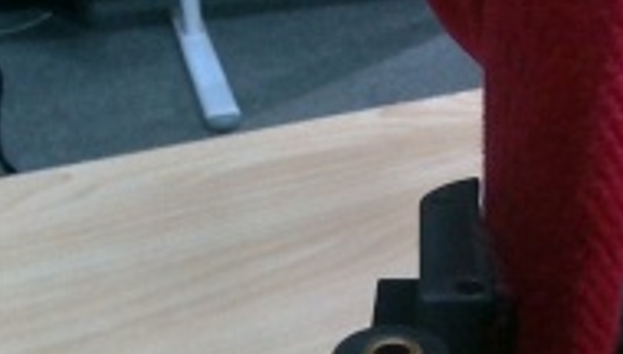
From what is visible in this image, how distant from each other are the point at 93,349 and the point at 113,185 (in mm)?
118

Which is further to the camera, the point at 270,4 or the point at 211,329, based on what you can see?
the point at 270,4

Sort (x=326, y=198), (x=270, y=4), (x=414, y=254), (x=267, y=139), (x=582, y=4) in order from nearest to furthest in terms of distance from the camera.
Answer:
(x=582, y=4) < (x=414, y=254) < (x=326, y=198) < (x=267, y=139) < (x=270, y=4)

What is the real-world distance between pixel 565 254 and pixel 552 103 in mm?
16

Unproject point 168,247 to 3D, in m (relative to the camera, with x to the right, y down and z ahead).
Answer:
(-0.074, 0.038, 0.396)

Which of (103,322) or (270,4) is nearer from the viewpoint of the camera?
(103,322)

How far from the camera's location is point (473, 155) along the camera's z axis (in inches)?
18.03

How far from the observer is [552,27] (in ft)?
0.226

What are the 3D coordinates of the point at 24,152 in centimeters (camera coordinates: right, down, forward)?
(-52.9, -4.3, 145.4)

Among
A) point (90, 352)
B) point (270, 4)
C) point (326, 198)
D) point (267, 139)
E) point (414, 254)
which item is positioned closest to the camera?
point (90, 352)

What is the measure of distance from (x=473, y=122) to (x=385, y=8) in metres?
1.501

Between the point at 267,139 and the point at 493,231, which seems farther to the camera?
the point at 267,139

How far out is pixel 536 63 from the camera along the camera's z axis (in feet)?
0.233

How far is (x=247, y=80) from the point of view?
1645 mm

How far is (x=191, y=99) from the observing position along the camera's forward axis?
1.591 metres

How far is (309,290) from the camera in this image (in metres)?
0.371

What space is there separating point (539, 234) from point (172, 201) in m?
0.366

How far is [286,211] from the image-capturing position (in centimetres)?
41.8

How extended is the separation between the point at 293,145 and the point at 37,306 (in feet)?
0.579

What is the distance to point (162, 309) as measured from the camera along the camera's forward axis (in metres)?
0.363

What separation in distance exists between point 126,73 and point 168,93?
4.95 inches

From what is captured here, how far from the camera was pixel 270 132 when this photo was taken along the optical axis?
0.477 meters

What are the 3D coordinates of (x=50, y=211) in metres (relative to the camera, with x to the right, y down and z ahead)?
(-0.140, 0.020, 0.420)
